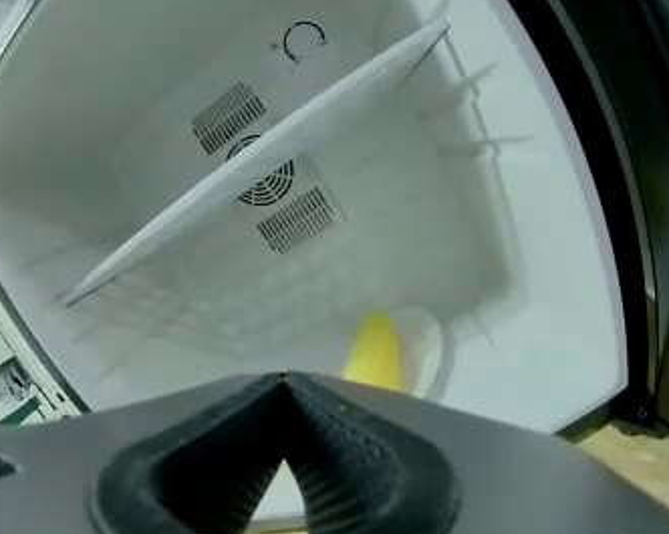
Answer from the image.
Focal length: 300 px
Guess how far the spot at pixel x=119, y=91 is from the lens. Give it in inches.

8.9 in

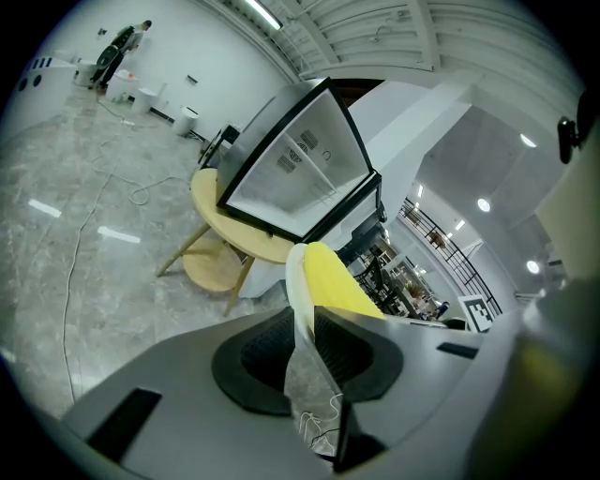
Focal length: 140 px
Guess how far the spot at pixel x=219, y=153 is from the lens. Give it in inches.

56.0 in

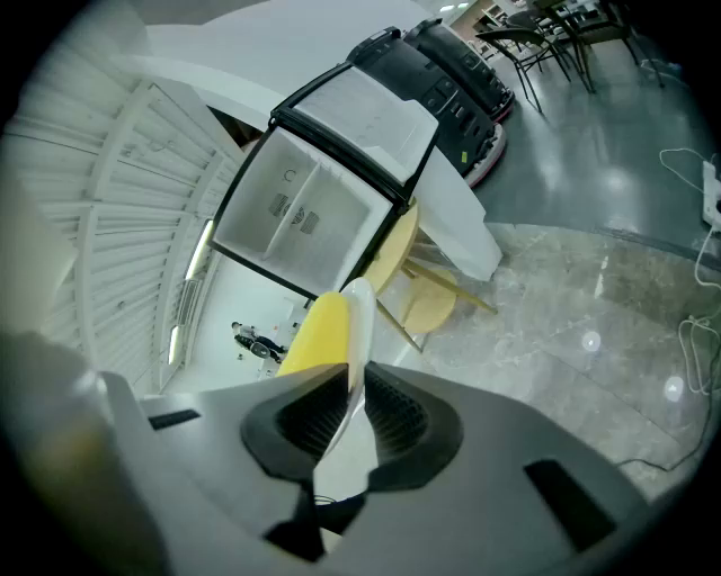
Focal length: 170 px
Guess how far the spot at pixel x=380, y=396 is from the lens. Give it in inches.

3.5 in

